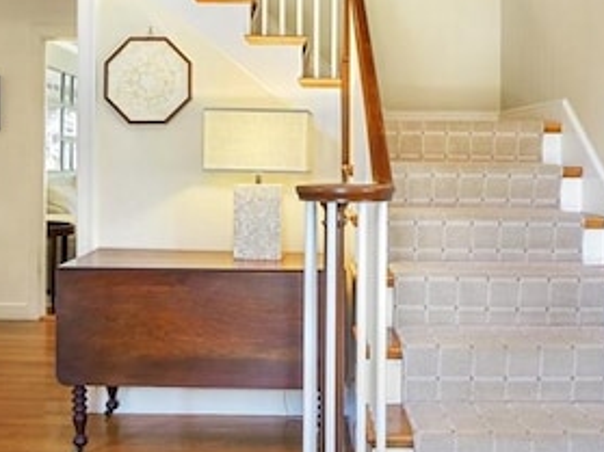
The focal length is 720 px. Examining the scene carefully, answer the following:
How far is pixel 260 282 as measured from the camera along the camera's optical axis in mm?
2722

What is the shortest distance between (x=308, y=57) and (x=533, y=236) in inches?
55.2

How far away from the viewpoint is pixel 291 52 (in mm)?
3143

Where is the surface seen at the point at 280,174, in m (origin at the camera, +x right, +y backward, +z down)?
(-0.09, -3.12, -0.23)

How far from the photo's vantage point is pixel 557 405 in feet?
7.68

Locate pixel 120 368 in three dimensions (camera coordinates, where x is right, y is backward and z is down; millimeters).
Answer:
(-678, -2753, 523)

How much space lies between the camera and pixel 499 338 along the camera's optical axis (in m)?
2.42

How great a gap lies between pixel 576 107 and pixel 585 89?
12 centimetres

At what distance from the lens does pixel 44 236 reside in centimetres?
511

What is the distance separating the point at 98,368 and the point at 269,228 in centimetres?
84

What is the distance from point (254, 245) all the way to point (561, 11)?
1.75 m

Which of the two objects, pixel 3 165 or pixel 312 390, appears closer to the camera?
pixel 312 390

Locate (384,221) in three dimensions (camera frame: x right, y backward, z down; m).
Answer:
(0.21, -1.84, -0.02)

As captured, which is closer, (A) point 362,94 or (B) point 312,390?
(B) point 312,390

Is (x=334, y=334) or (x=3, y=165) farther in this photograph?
(x=3, y=165)

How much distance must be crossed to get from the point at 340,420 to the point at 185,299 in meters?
1.01

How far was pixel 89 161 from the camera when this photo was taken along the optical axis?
10.6 ft

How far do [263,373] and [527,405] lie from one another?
3.07 ft

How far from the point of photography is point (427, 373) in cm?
235

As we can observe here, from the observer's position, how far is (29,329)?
486cm

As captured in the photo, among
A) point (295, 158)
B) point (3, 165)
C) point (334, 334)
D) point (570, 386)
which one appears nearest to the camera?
point (334, 334)

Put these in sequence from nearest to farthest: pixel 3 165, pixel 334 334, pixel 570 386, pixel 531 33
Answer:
1. pixel 334 334
2. pixel 570 386
3. pixel 531 33
4. pixel 3 165

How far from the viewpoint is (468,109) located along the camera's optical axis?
4249 mm
